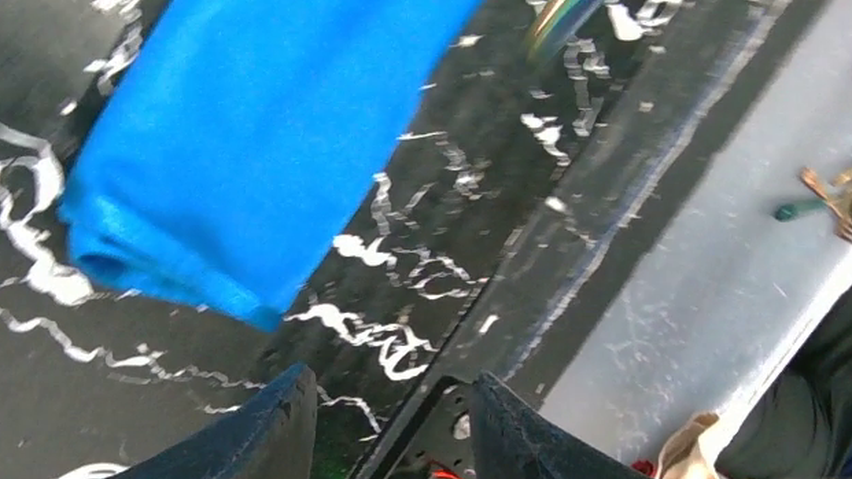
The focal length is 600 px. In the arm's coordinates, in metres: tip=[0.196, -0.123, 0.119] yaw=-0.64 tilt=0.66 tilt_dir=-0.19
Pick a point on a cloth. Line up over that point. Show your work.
Cloth: pixel (262, 106)
Spot straight below the gripper: (256, 242)
Gap right in the picture ~ 0.009 m
Gap up in the picture ~ 0.045 m
Picture right, in the arm's axes = (cos(yaw), sin(yaw)) = (cos(-0.64), sin(-0.64)) = (0.802, -0.597)
Picture up, in the arm's axes = (-sin(yaw), cos(yaw)) = (0.597, 0.802)
Move = gap right * picture right + gap up * picture up = 0.009 * (0.802, -0.597) + 0.045 * (0.597, 0.802) = (0.034, 0.031) m
Target = tip + move = (0.196, -0.123) + (0.034, 0.031) = (0.230, -0.092) m
Length of the move = sqrt(0.034**2 + 0.031**2) = 0.046 m
Lined up to begin with (within 0.02 m)? 0.046 >= 0.02, so no
